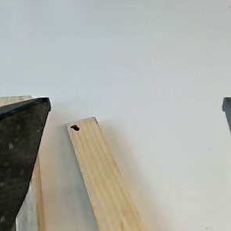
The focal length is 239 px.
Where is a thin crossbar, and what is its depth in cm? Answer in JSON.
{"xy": [106, 195], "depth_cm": 14.5}
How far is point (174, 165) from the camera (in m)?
0.175
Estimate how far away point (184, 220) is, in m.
0.143
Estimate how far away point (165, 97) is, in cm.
23.7
